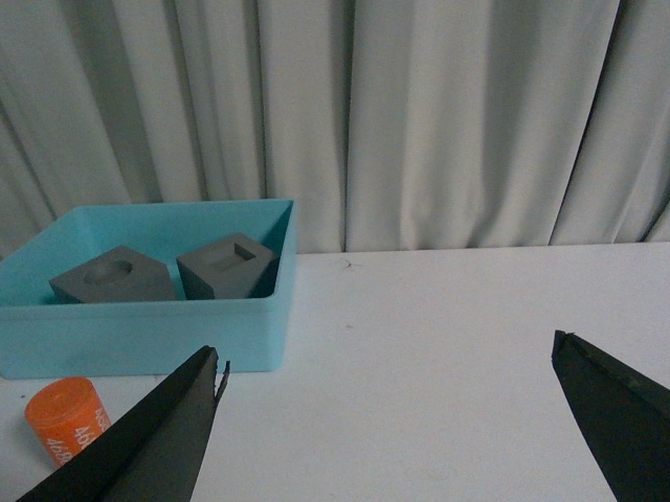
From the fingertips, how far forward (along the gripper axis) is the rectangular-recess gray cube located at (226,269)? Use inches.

12.8 inches.

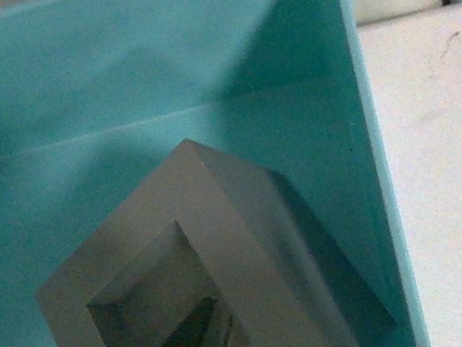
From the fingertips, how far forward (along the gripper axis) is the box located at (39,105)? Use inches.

7.2 inches.

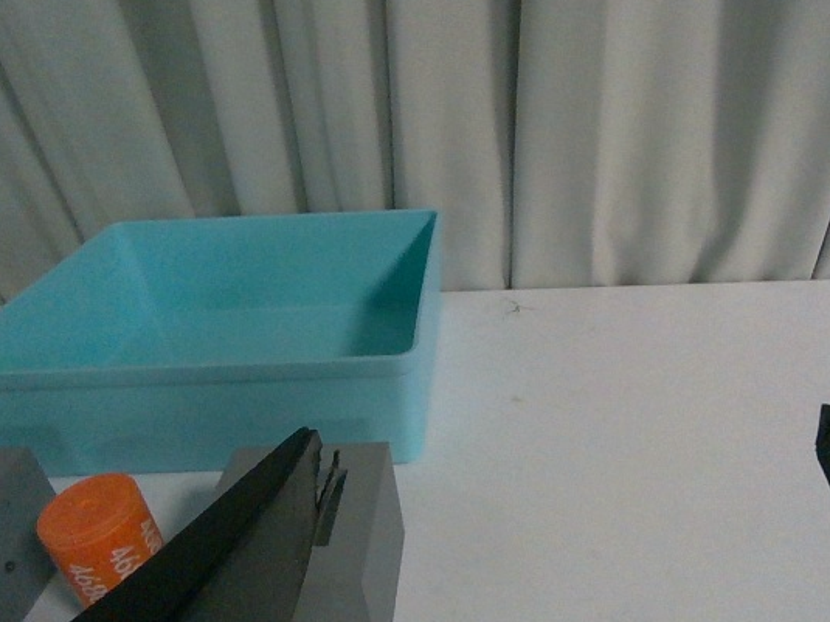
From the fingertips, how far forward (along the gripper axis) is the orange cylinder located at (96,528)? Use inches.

5.1 inches.

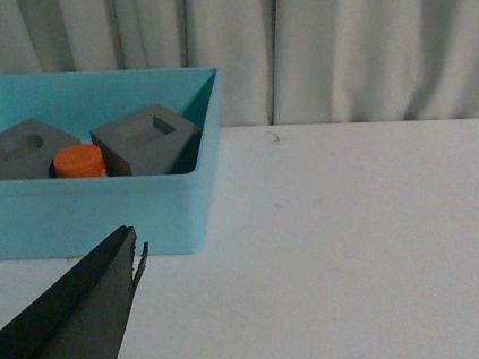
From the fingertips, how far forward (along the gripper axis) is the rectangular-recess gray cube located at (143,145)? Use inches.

12.6 inches.

